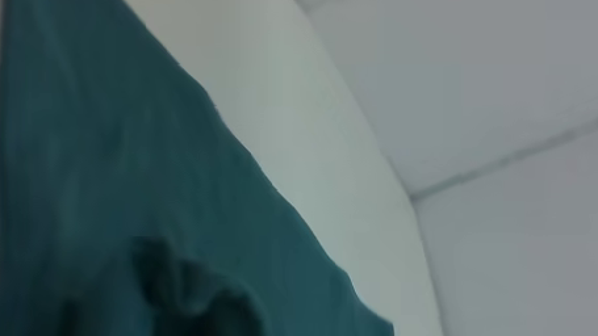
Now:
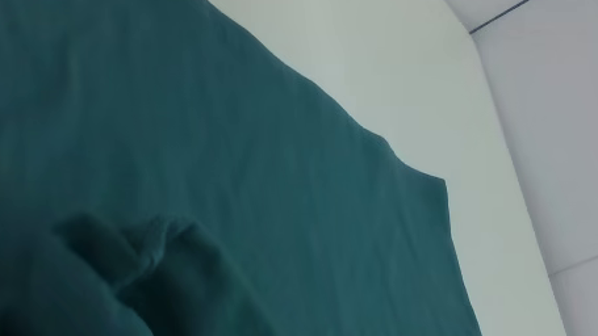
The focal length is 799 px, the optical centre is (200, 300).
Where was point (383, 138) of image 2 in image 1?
[345, 273]
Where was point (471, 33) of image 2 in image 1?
[411, 200]
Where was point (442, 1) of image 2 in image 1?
[392, 172]
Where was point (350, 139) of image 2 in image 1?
[320, 266]
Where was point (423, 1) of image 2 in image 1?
[379, 168]
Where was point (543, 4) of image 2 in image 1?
[478, 189]
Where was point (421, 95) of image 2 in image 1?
[374, 244]
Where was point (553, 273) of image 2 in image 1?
out of view
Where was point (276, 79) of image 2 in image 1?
[269, 200]
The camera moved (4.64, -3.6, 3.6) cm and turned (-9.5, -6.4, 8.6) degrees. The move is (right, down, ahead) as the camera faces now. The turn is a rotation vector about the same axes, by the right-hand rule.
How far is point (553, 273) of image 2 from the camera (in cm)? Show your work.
Same point in image 1: out of view, so can't triangulate
Depth by eye: about 93.3 cm
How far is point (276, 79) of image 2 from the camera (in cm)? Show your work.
Same point in image 1: (269, 200)
Lens distortion: small
Corrected for the turn = (269, 200) rotated by (9.5, 6.4, -8.6) degrees = (337, 42)
Shift in x = 337 - 276 = 61 px
Pixels from centre = 337 - 200 = 137 px
Depth = (focal length * move right - pixels from centre * move ahead) / shift = (799 * 4.64 - 137 * 3.6) / 61 = (3707.36 - 493.2) / 61 = 3214.16 / 61 = 52.7 cm
